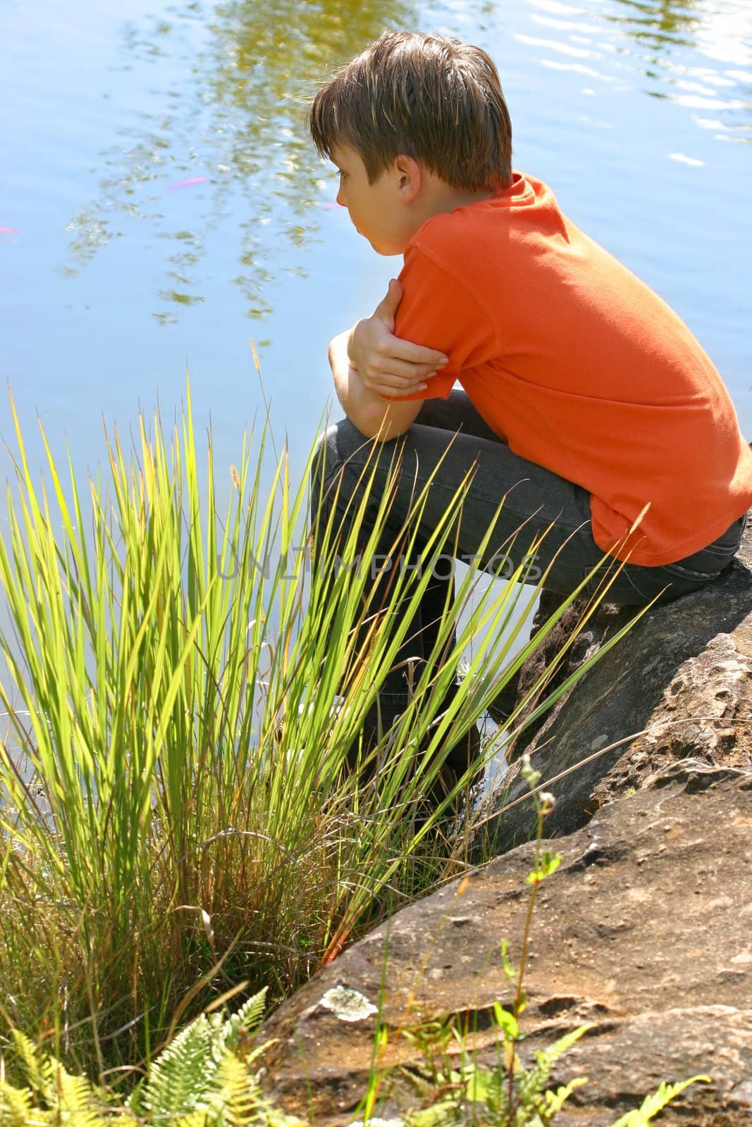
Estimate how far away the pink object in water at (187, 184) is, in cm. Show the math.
Edge pixels: (168, 188), (207, 178)
Real size ≈ 7.0 cm
Size in the image = √((207 - 168)² + (188 - 178)²) = 40 px
Focal length ≈ 3030 px
Distance = focal length · real size / size in the image = 3030 · 7.0 / 40 = 530.2 cm
